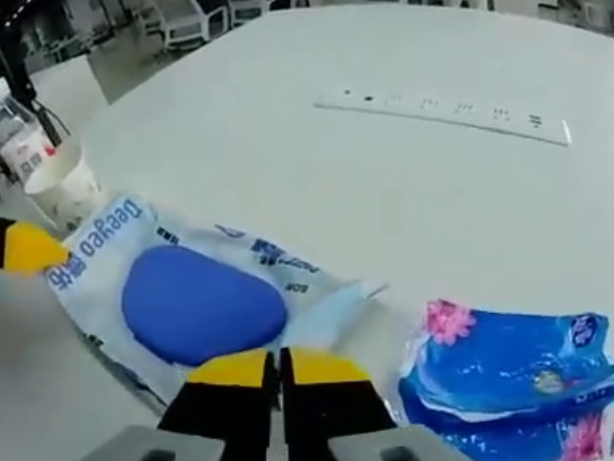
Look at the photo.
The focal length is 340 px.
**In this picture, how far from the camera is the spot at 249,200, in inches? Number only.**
10.9

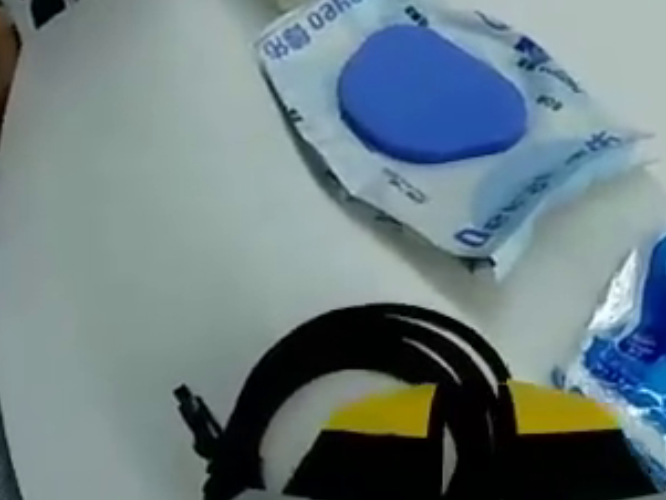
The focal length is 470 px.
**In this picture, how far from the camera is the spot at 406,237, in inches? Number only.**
7.5

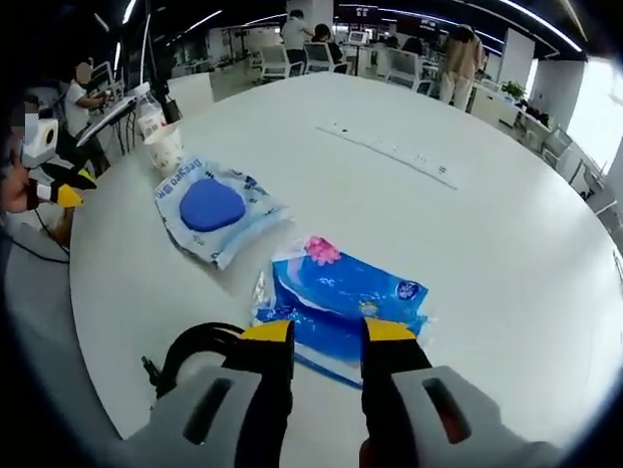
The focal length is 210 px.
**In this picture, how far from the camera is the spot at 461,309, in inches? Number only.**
6.3

